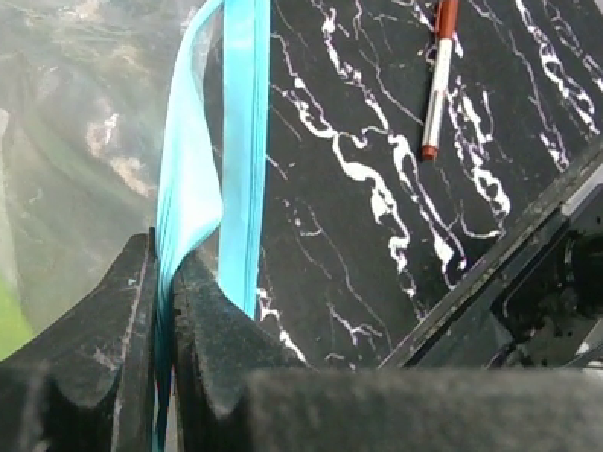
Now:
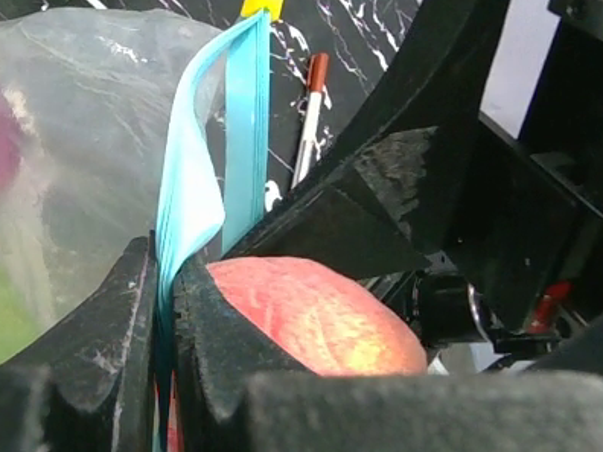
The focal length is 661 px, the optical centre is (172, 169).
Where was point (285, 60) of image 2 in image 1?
[409, 6]
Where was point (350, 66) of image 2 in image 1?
[483, 10]
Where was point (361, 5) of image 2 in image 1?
out of view
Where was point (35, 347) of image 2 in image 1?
on the gripper
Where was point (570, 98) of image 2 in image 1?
moved
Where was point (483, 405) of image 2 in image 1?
on the gripper
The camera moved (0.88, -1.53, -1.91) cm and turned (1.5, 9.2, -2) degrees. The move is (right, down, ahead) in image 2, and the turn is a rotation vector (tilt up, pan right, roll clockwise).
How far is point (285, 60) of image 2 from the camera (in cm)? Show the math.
Same point in image 1: (409, 6)
Lens distortion: small
Without the rotation = (409, 6) rotated by (-1.5, -9.2, 2) degrees = (299, 37)
Disparity in y = 37 - 60 = -23 px
Pixels from centre = 37 - 169 = -132 px
Depth = (focal length * move down - pixels from centre * move ahead) / disparity = (661 * (-1.53) - (-132) * (-1.91)) / (-23) = (-1011.33 - 252.12) / (-23) = -1263.45 / (-23) = 54.9 cm
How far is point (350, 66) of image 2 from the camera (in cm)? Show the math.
Same point in image 1: (483, 10)
Lens distortion: small
Without the rotation = (483, 10) rotated by (-1.5, -9.2, 2) degrees = (365, 45)
Disparity in y = 45 - 66 = -21 px
Pixels from centre = 45 - 169 = -124 px
Depth = (focal length * move down - pixels from centre * move ahead) / disparity = (661 * (-1.53) - (-124) * (-1.91)) / (-21) = (-1011.33 - 236.84) / (-21) = -1248.17 / (-21) = 59.4 cm
